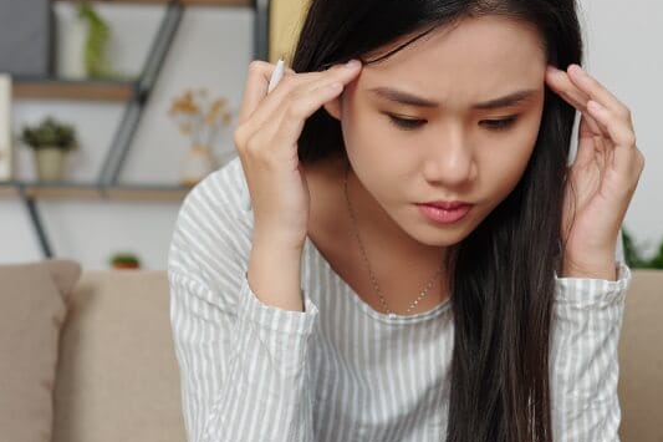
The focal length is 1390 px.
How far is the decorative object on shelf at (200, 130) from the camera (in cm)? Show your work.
Endpoints: (192, 88), (192, 185)
Physical size ≈ 35.6 cm
Size in pixels = 185 − 88 = 97 px
Depth = focal length × physical size ÷ size in pixels = 1390 × 35.6 ÷ 97 = 510.1 cm
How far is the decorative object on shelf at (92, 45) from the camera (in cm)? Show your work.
Endpoints: (91, 2), (102, 79)
Physical size ≈ 28.3 cm
Size in pixels = √((102 − 91)² + (79 − 2)²) = 78 px
Depth = focal length × physical size ÷ size in pixels = 1390 × 28.3 ÷ 78 = 504.3 cm
